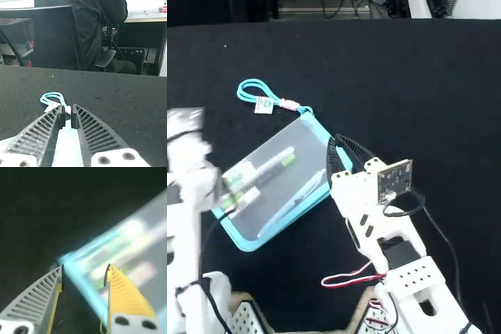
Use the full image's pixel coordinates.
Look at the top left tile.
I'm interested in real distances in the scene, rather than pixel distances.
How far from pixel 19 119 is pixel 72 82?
0.15 metres

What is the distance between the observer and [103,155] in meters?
0.08

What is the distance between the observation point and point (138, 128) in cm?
25.7

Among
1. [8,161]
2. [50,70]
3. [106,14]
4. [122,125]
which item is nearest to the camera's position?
[8,161]

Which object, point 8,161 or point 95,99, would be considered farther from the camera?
point 95,99

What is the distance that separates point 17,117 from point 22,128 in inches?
1.39

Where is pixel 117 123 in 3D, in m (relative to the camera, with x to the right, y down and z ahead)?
(0.057, 0.067, 0.268)

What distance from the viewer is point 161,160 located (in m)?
0.21

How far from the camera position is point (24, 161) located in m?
0.07

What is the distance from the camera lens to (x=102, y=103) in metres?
0.31

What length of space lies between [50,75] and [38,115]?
14.9 centimetres

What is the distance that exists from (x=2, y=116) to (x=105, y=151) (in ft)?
0.92

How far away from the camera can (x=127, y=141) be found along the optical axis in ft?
0.79

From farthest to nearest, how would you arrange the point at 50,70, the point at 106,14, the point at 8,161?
the point at 106,14, the point at 50,70, the point at 8,161

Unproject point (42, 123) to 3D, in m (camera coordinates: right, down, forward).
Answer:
(-0.027, 0.026, 0.102)

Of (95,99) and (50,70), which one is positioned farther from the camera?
(50,70)

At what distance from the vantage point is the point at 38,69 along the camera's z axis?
0.46 metres

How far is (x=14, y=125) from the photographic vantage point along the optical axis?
282 mm

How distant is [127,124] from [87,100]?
0.307 feet

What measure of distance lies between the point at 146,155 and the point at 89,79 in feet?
0.70

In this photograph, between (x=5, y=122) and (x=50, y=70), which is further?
(x=50, y=70)

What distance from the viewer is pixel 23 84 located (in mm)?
396

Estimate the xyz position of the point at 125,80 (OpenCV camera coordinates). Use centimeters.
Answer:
(9.8, -0.7, 37.1)
